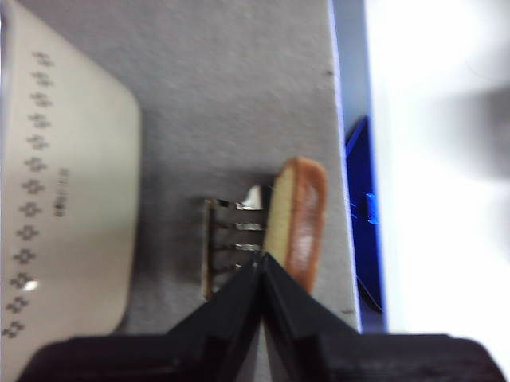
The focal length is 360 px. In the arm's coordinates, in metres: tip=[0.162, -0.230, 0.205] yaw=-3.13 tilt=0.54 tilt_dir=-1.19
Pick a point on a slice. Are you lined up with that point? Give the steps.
Slice: at (292, 238)
Where the gripper would land: (286, 257)
Error right in the picture: about 0.003 m
Error up in the picture: about 0.011 m
Picture right, in the arm's axes = (cos(yaw), sin(yaw)) = (cos(-3.13), sin(-3.13)) = (-1.000, -0.012)
Picture up, in the arm's axes = (-sin(yaw), cos(yaw)) = (0.012, -1.000)
Move = error right * picture right + error up * picture up = 0.003 * (-1.000, -0.012) + 0.011 * (0.012, -1.000) = (-0.003, -0.011) m
New position = tip + move = (0.162, -0.230) + (-0.003, -0.011) = (0.159, -0.241) m
Length of the move = sqrt((-0.003)^2 + (-0.011)^2) = 0.011 m
Lined up (within 0.02 m)? 0.011 < 0.02, so yes
